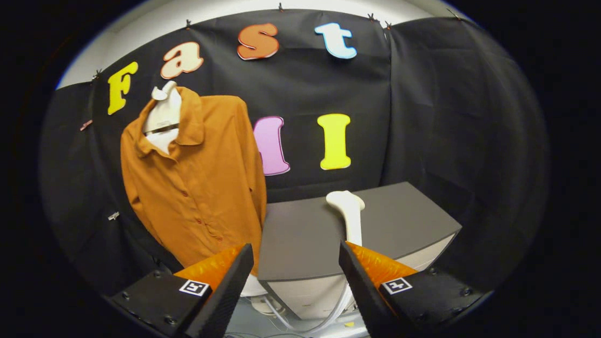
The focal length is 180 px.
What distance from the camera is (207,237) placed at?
0.41m

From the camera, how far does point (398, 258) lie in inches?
11.30

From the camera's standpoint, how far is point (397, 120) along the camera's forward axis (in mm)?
819

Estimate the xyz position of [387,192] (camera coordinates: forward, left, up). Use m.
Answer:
(0.530, -0.287, -0.087)

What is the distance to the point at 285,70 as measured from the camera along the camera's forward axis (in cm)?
67.3

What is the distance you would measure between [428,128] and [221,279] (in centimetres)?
95.7

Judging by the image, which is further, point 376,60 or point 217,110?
point 376,60

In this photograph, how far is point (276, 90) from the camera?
2.312 feet

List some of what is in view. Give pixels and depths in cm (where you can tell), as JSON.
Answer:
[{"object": "grey table", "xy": [304, 234], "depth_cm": 40.4}, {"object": "white hanger", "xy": [163, 93]}, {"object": "orange button-up shirt", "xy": [196, 186], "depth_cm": 37.7}]

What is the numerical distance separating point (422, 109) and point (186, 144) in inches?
37.99

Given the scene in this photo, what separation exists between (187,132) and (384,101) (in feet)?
2.97

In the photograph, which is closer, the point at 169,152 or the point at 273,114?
the point at 169,152

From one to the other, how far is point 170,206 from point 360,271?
49.2 centimetres

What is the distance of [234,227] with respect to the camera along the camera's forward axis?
41.7cm

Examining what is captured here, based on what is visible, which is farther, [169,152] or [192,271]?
[169,152]

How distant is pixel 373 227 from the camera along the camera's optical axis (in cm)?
39.0

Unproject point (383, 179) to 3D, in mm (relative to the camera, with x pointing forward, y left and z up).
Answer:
(1009, -510, -71)

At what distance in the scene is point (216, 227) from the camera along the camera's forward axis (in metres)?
0.41
